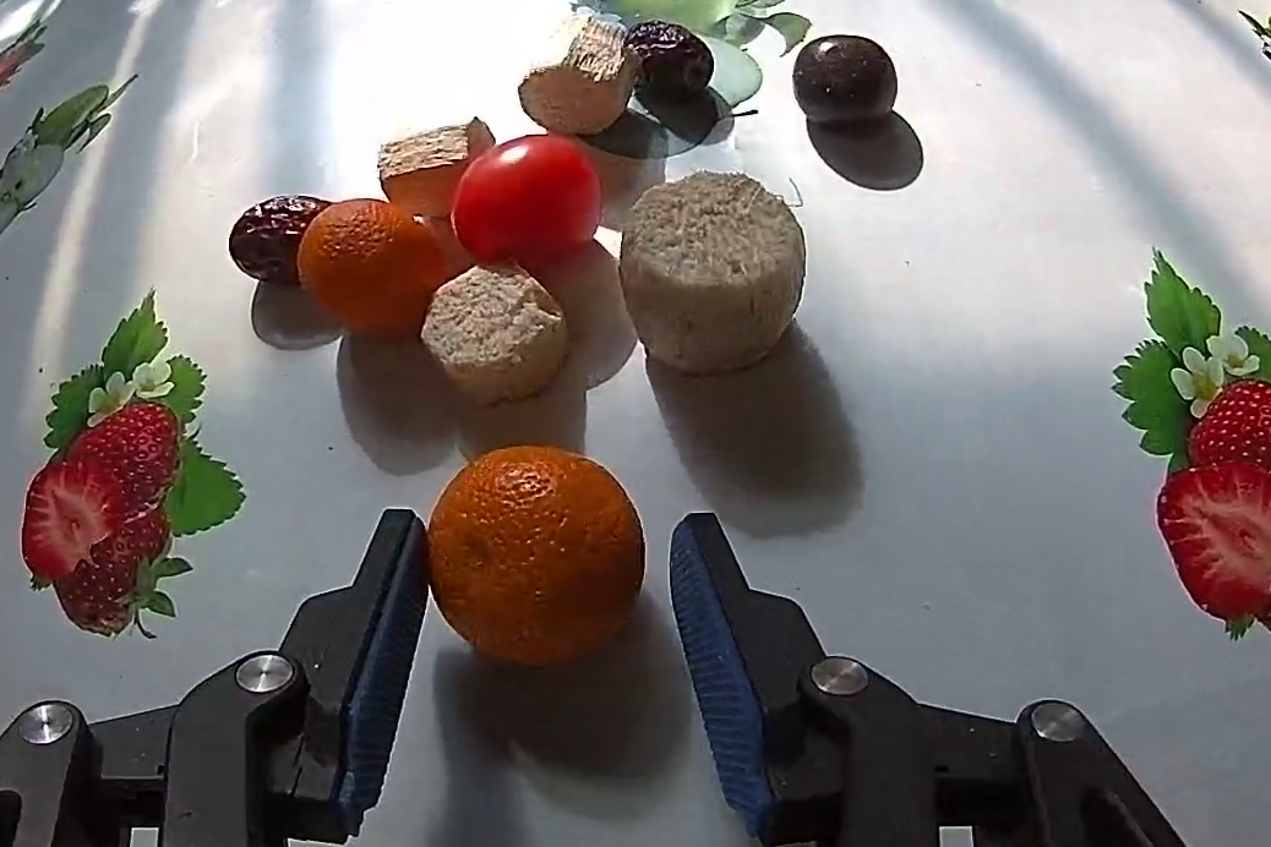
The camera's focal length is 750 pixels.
Find a dark round fruit. Give the pixel, then the depth in millimetres.

(x=846, y=78), 160 millimetres

Point to a tomato.

(x=528, y=197)

Where in the image do you see a tangerine, and how far from the camera (in millimetres)?

(x=534, y=552), 104 millimetres

